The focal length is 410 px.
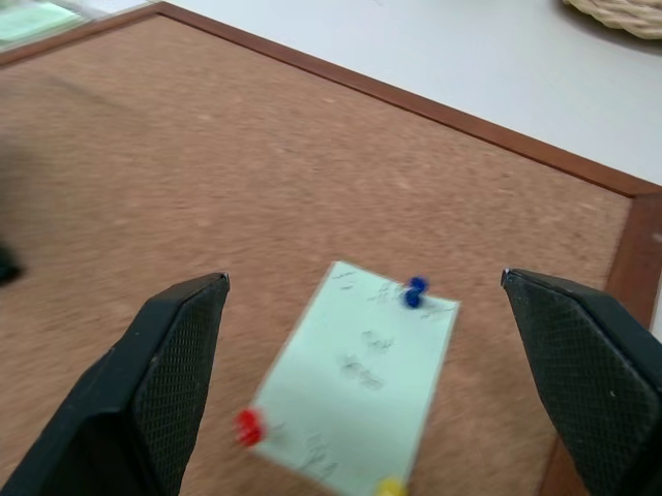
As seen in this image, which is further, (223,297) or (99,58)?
(99,58)

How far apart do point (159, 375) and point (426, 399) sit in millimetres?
93

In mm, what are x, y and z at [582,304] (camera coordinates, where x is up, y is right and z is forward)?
(-10, 47, 74)

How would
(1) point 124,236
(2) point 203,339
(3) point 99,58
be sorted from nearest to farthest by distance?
(2) point 203,339 < (1) point 124,236 < (3) point 99,58

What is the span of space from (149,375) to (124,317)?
0.315 ft

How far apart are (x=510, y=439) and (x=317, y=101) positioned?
0.202 metres

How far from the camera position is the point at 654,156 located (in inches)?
9.47

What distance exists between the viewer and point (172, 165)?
200mm

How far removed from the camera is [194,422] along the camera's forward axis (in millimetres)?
76

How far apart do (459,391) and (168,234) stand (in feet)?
0.422

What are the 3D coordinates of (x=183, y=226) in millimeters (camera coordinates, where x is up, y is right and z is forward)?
(9, -61, 174)

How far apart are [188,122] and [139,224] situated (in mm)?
79

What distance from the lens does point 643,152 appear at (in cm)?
24.3

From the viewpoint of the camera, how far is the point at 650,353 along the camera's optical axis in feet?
0.205

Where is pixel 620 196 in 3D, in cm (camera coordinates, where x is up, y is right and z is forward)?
(2.6, 14.7, 20.0)

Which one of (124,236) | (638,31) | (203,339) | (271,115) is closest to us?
(203,339)

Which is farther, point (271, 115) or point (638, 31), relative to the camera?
point (638, 31)

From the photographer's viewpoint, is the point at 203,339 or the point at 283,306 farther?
the point at 283,306

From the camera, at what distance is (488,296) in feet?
0.514

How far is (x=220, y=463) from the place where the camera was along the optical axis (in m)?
0.115

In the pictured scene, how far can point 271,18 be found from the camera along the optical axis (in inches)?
13.65

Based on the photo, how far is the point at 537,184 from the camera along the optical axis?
0.203 m

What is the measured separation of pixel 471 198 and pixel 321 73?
0.138 metres
